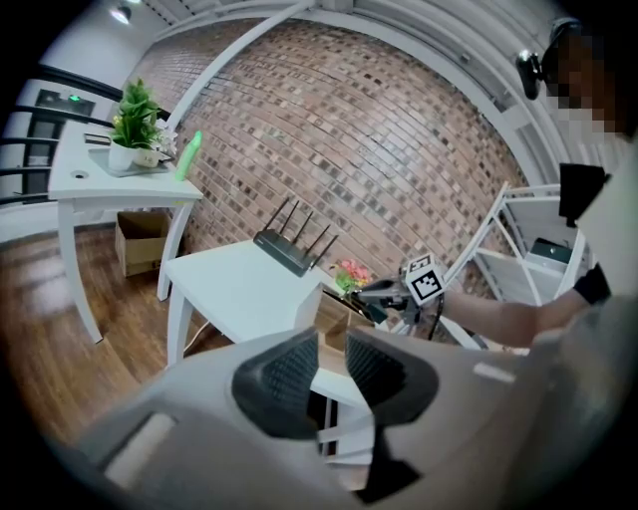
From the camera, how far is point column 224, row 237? 84 cm
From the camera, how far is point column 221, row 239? 84 cm
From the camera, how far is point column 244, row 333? 25 cm
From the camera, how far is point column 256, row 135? 70 cm
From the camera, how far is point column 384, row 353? 7 cm
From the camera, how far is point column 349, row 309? 36 cm
